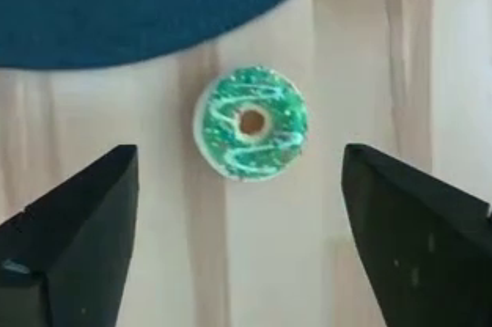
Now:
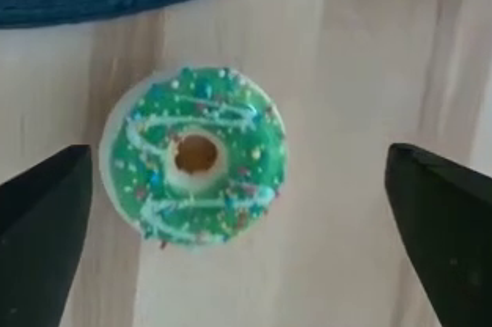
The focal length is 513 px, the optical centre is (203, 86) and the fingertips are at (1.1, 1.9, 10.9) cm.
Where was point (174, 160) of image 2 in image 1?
[239, 125]
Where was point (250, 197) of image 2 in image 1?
[289, 140]
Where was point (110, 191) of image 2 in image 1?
[203, 148]
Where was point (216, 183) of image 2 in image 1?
[266, 134]
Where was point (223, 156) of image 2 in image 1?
[268, 118]
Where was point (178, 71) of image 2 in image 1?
[233, 71]
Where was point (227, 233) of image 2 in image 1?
[278, 165]
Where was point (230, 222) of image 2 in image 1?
[279, 157]
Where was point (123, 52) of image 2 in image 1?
[198, 65]
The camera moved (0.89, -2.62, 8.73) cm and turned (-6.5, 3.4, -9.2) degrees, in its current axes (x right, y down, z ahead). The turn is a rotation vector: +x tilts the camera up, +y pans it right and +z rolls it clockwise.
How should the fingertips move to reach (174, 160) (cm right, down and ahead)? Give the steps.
In image 1: (239, 125)
Lens distortion: small
Corrected for the turn = (239, 125) rotated by (6.5, -3.4, 9.2) degrees = (207, 70)
Parallax in y = 70 − 160 = -90 px
Pixels from centre = 70 − 86 = -16 px
Depth = (focal length × move down − pixels from centre × move ahead) ÷ parallax = (513 × (-2.62) − (-16) × 8.73) ÷ (-90) = (-1344.06 − (-139.68)) ÷ (-90) = -1204.38 ÷ (-90) = 13.4 cm
Right of the camera = (x − centre x) × depth ÷ focal length = (174 − 203) × 13.4 ÷ 513 = -0.8 cm
Down from the camera = (y − centre y) × depth ÷ focal length = (160 − 86) × 13.4 ÷ 513 = 1.9 cm
Offset = (right, down, depth) − fingertips = (-0.8, 1.9, 13.4) − (1.1, 1.9, 10.9) = (-1.9, 0.0, 2.5) cm
Between the fingers? no
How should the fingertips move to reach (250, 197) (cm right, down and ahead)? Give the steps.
In image 1: (289, 140)
Lens distortion: small
Corrected for the turn = (289, 140) rotated by (6.5, -3.4, 9.2) degrees = (253, 92)
Parallax in y = 92 − 197 = -105 px
Pixels from centre = 92 − 86 = 6 px
Depth = (focal length × move down − pixels from centre × move ahead) ÷ parallax = (513 × (-2.62) − 6 × 8.73) ÷ (-105) = (-1344.06 − 52.38) ÷ (-105) = -1396.44 ÷ (-105) = 13.3 cm
Right of the camera = (x − centre x) × depth ÷ focal length = (250 − 203) × 13.3 ÷ 513 = 1.2 cm
Down from the camera = (y − centre y) × depth ÷ focal length = (197 − 86) × 13.3 ÷ 513 = 2.9 cm
Offset = (right, down, depth) − fingertips = (1.2, 2.9, 13.3) − (1.1, 1.9, 10.9) = (0.1, 1.0, 2.4) cm
Between the fingers? no
